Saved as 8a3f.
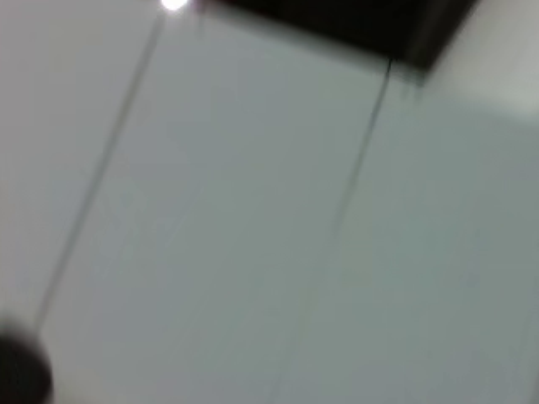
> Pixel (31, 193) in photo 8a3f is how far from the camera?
Close to 4.9 feet.
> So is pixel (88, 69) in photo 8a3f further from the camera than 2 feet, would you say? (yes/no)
Yes.
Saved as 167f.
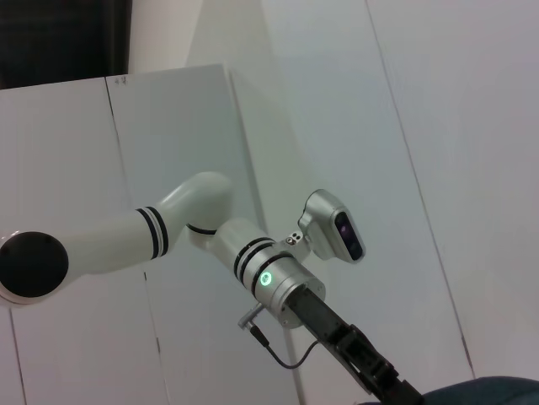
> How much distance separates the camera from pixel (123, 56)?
Somewhere near 11.6 feet.
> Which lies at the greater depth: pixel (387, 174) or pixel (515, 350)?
Pixel (387, 174) is further away.
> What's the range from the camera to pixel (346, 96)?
About 3.0 feet.
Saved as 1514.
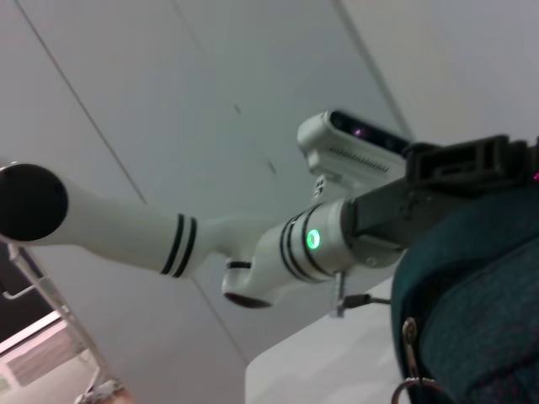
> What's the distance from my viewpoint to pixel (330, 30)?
Looks like 4.3 feet.
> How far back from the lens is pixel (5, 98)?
4.4 feet or so.
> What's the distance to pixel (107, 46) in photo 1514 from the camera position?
I'd estimate 4.4 feet.
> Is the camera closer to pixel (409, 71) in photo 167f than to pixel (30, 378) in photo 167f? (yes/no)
Yes.
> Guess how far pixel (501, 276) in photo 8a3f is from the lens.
About 4.9 feet from the camera.
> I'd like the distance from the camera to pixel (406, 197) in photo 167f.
Maybe 2.6 feet.
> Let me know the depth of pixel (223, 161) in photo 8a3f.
The camera is 5.1 feet from pixel (223, 161) in photo 8a3f.
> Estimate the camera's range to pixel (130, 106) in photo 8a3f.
The depth is 5.1 feet.
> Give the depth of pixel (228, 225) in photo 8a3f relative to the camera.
Roughly 4.9 feet from the viewpoint.
